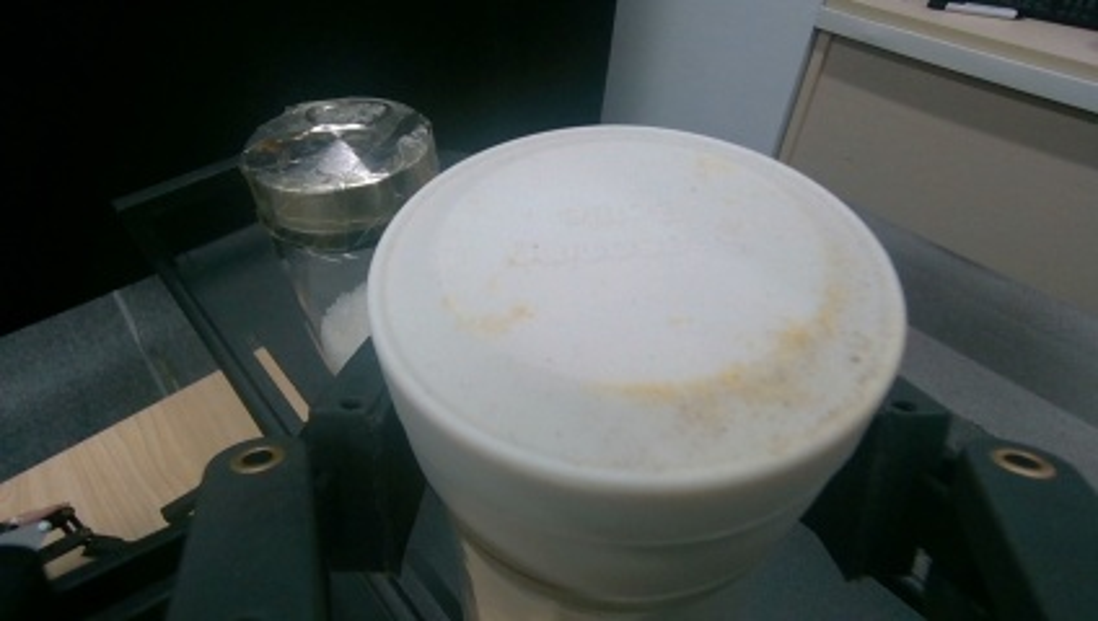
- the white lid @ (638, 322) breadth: 6.2 cm.
